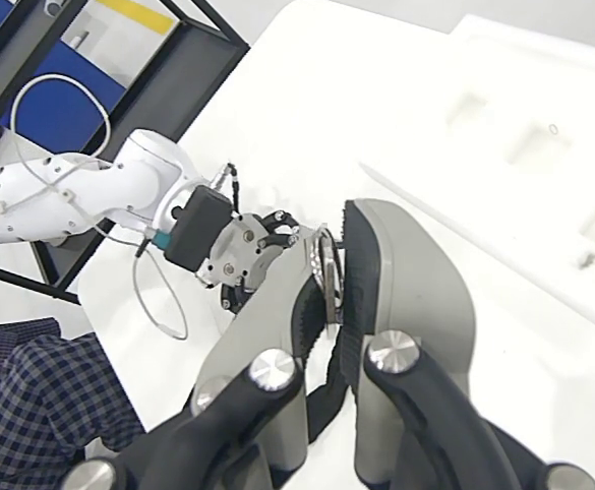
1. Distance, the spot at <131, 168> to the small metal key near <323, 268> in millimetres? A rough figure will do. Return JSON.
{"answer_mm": 439}
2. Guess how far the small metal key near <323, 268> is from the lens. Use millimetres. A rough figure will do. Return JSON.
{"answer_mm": 114}
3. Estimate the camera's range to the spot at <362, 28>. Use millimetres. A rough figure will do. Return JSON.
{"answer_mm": 646}
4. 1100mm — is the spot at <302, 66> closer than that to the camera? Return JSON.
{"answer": true}
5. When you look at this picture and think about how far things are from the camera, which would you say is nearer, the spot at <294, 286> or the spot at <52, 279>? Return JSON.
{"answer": "spot at <294, 286>"}
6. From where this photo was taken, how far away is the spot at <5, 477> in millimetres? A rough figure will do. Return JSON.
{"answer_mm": 762}
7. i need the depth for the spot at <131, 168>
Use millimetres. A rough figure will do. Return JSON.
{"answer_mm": 508}
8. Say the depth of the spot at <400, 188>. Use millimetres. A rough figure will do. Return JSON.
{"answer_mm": 480}
